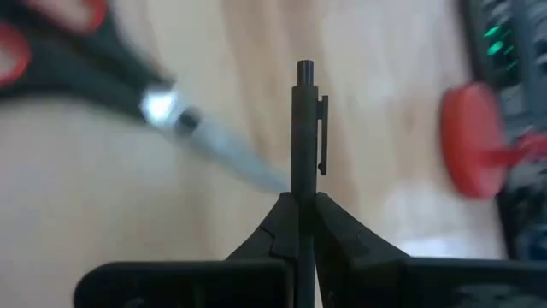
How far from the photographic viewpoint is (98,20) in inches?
4.68

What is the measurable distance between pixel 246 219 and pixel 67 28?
121 millimetres

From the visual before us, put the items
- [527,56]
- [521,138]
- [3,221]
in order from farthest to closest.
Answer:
1. [527,56]
2. [521,138]
3. [3,221]

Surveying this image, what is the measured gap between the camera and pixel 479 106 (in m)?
0.338

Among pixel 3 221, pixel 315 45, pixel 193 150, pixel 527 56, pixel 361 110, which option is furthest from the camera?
pixel 527 56

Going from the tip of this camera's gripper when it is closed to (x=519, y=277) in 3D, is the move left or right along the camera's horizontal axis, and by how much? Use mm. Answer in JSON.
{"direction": "right", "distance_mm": 21}

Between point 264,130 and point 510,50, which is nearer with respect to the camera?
point 264,130

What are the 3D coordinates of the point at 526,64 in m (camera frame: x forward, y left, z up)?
(2.156, -1.985, 0.709)

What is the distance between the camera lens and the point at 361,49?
24.3 centimetres

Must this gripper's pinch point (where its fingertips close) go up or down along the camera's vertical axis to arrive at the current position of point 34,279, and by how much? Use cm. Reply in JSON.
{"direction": "down", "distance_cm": 2.8}

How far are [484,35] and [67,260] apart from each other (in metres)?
0.539

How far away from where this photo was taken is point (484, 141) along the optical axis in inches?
13.10

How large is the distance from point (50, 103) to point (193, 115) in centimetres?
5.9

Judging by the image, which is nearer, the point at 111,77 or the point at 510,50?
the point at 111,77

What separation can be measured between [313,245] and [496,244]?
449 mm

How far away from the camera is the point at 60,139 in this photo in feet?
0.362

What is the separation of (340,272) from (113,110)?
0.115m

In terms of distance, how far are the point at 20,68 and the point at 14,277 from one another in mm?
76

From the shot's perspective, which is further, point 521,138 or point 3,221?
point 521,138

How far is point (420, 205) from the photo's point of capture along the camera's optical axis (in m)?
0.277

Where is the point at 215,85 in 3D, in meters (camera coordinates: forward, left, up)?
(0.154, 0.033, 0.039)

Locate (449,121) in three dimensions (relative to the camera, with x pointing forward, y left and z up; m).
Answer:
(0.315, -0.200, 0.039)

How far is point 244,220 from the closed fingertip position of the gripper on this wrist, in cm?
5.8

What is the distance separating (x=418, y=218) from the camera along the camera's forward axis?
0.271 metres

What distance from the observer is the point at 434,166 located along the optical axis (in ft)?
1.000

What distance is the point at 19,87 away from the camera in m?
0.103

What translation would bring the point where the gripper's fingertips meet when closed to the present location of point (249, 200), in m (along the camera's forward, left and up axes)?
(0.051, 0.025, -0.008)
